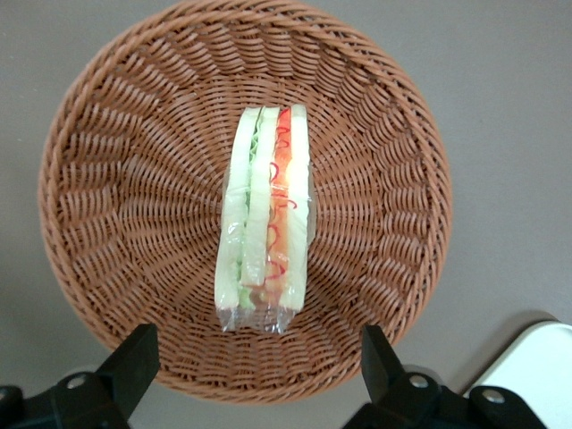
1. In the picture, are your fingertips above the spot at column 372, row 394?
Yes.
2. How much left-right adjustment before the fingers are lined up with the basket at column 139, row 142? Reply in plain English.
I'd say 4.2 inches left.
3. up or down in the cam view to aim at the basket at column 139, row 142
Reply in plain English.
Up, as the camera sees it.
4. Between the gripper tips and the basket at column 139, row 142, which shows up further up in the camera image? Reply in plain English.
In the camera image, the basket at column 139, row 142 appears further up.
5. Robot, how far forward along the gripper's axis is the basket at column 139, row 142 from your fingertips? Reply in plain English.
5.2 inches from the fingertips.
